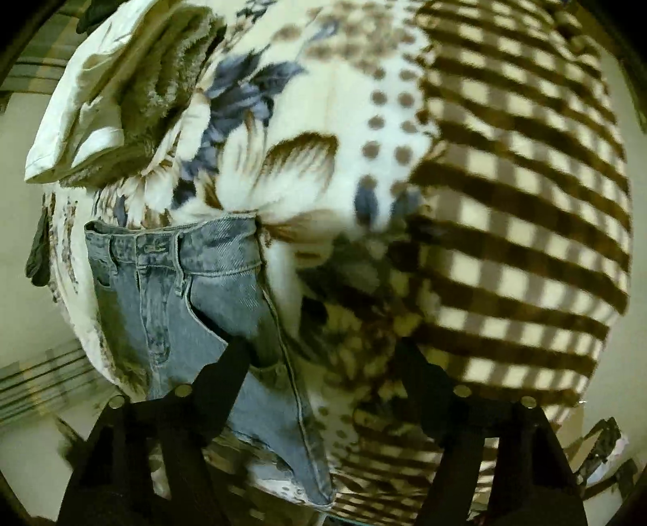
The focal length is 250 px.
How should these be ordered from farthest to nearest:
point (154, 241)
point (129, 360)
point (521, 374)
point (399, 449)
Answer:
1. point (129, 360)
2. point (154, 241)
3. point (399, 449)
4. point (521, 374)

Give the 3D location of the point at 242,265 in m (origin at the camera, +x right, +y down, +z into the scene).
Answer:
(-0.047, -0.005, 0.144)

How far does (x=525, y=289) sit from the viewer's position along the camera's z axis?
0.10 meters

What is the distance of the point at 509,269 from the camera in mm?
99

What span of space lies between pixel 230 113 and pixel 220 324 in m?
0.15

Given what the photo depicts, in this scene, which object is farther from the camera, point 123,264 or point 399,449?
point 123,264

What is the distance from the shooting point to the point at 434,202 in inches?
4.23

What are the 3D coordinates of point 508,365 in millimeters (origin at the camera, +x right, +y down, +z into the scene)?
(112, 55, 110)

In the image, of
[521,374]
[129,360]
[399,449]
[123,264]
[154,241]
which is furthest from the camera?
[129,360]

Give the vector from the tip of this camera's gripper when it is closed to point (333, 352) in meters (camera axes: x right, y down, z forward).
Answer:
(0.007, 0.012, 0.019)

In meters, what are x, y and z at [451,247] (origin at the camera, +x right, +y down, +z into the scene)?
(0.064, -0.013, 0.110)

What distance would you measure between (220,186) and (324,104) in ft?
0.29

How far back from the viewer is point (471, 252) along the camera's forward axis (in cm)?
10.6

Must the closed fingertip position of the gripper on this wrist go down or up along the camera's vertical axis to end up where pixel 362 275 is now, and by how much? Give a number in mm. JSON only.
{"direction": "up", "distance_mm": 36}

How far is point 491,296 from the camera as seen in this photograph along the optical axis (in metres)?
0.11

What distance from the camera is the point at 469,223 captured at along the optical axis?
103 millimetres

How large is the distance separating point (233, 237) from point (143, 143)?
0.569 ft

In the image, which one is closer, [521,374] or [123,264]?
[521,374]

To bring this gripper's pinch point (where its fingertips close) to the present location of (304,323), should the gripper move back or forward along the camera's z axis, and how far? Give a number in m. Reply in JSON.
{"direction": "forward", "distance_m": 0.021}

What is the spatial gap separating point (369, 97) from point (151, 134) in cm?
21.2

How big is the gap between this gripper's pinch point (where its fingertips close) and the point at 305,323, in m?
0.02

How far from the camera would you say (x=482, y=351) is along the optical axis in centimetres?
11.5

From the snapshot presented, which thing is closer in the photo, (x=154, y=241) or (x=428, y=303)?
(x=428, y=303)

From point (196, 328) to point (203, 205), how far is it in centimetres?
9.5

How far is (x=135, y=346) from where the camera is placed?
260mm

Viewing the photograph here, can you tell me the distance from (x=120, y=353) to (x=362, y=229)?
16.95 inches

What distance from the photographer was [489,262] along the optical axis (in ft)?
0.34
